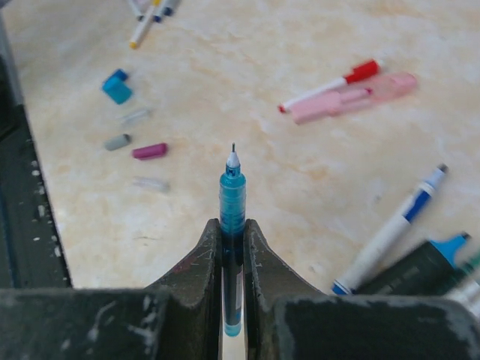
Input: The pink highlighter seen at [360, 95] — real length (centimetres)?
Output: 12.0 centimeters
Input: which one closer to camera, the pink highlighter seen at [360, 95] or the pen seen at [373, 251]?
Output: the pen
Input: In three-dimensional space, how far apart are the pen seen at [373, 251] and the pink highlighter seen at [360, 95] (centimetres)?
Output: 15.1 centimeters
